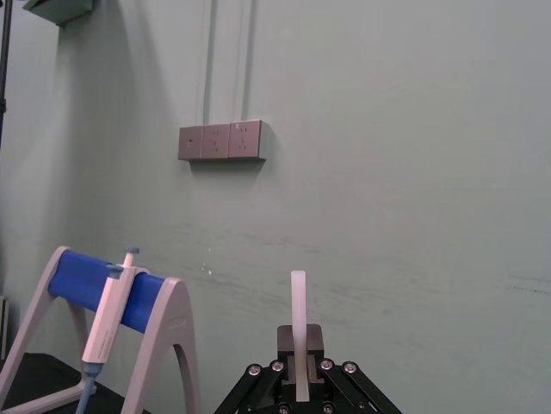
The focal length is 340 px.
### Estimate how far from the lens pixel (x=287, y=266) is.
76.0 centimetres.

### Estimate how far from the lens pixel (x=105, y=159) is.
113.1 centimetres.

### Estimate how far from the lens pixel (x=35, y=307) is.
53.2 centimetres.

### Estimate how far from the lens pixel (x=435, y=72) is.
62.0 centimetres.

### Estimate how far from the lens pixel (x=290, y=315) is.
75.1 centimetres.

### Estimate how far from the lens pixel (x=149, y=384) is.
39.4 centimetres.

